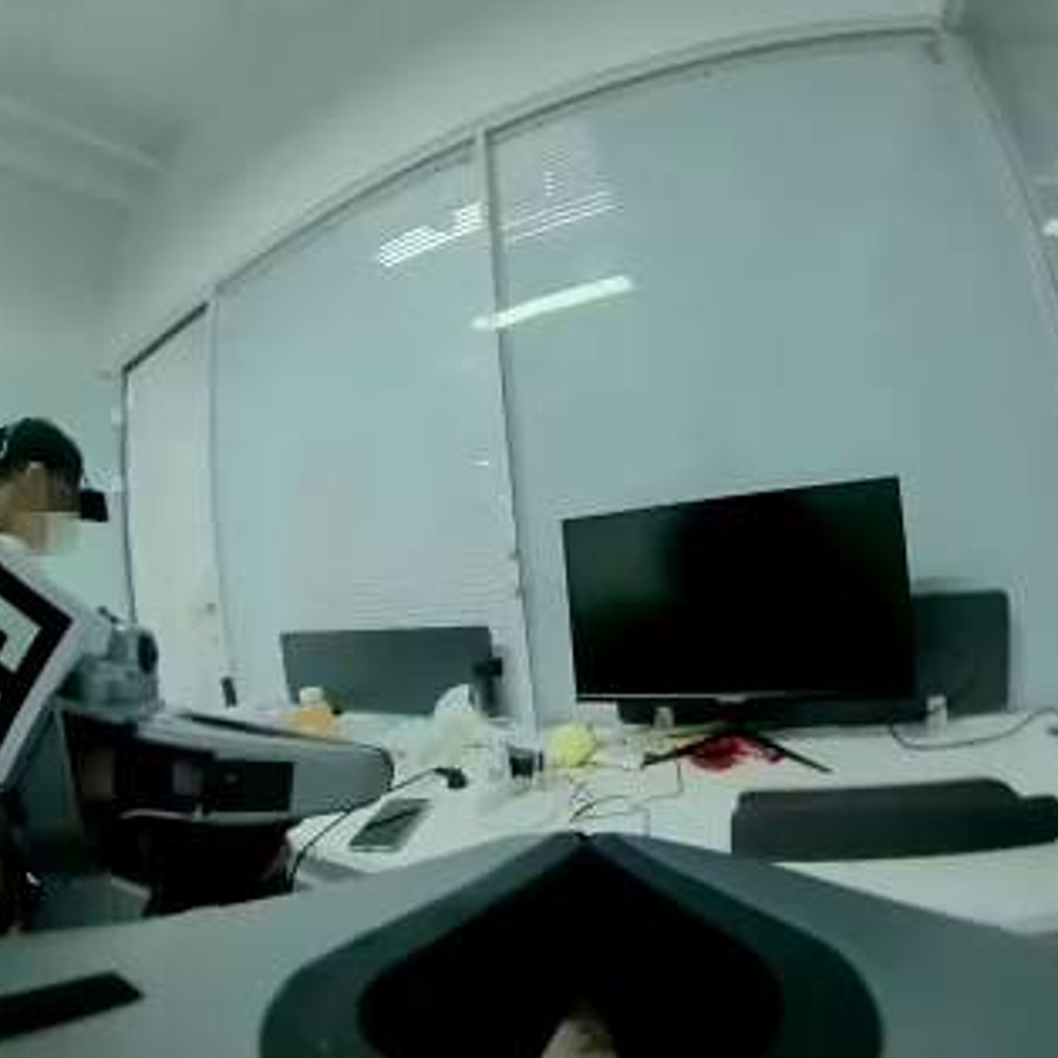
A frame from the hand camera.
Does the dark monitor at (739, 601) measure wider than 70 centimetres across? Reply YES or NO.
NO
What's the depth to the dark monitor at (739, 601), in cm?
86.9 centimetres
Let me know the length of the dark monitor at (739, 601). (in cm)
60.9 centimetres
